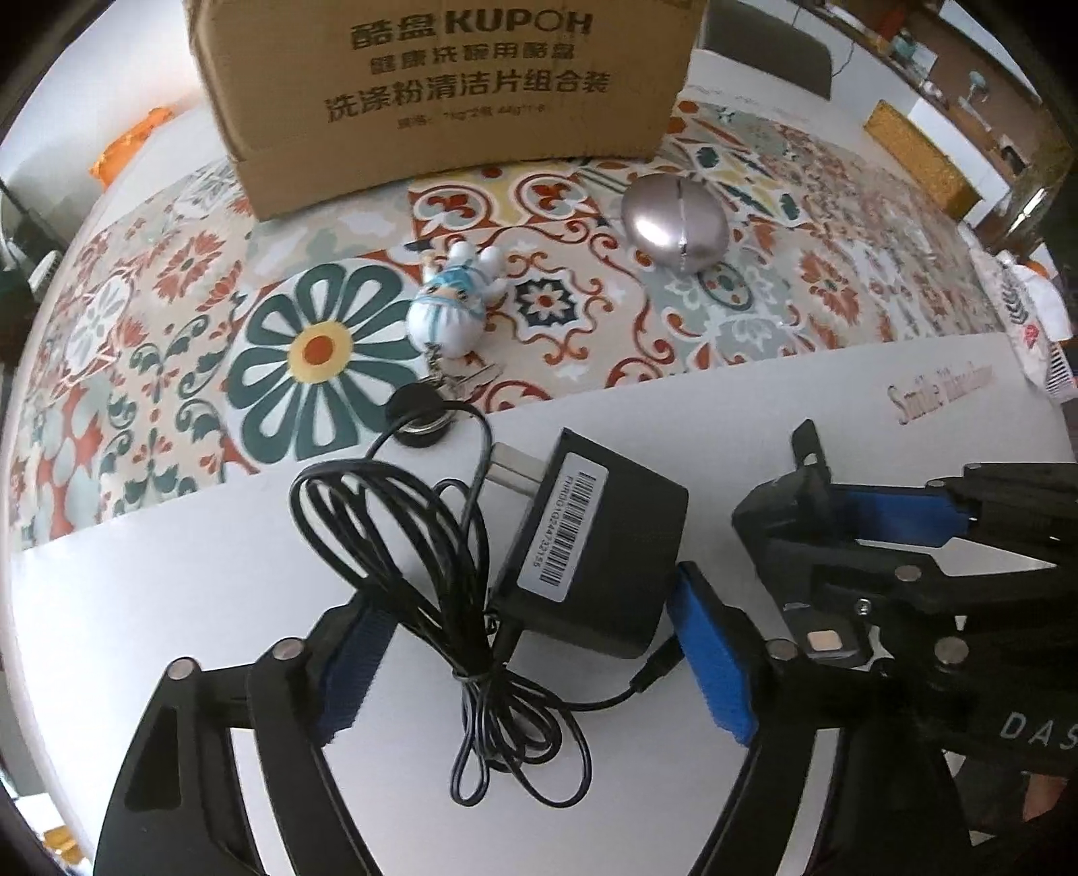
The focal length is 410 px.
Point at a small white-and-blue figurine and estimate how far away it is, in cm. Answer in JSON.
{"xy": [447, 315], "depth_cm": 12.2}
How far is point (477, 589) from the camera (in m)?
0.098
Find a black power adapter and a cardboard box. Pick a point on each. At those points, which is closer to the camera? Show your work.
Black power adapter: at (589, 573), depth ~ 9.3 cm
Cardboard box: at (443, 110), depth ~ 13.7 cm
Depths: 9.3 < 13.7
Closer to the camera: black power adapter
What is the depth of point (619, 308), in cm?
15.9
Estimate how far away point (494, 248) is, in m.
0.146
